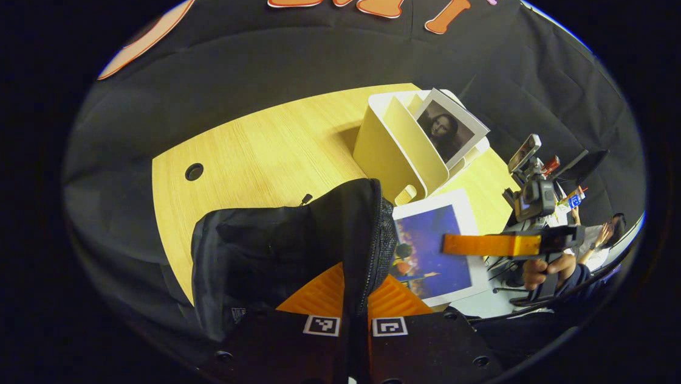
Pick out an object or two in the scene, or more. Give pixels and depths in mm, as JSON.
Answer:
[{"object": "black fabric schoolbag", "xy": [282, 252], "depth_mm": 322}]

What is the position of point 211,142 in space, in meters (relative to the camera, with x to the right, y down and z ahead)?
(-0.397, -0.168, 0.479)

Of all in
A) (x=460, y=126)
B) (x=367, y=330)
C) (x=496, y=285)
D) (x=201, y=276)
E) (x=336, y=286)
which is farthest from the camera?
(x=496, y=285)

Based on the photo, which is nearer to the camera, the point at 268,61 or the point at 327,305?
the point at 327,305

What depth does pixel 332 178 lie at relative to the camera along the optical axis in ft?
1.572

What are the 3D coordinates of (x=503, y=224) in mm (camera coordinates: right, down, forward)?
(583, 136, 507)

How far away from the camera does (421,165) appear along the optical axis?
1.353ft

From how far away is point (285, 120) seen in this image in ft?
1.814

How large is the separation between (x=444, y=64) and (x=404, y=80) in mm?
222

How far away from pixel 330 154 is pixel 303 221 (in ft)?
0.840

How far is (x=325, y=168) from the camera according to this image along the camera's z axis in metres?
0.491

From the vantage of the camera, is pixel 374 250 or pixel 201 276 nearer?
pixel 374 250

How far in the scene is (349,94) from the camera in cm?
66.6

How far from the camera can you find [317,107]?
1.977 ft

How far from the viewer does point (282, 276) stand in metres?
0.305

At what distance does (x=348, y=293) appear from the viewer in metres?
0.096

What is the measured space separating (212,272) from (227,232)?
9.7 centimetres
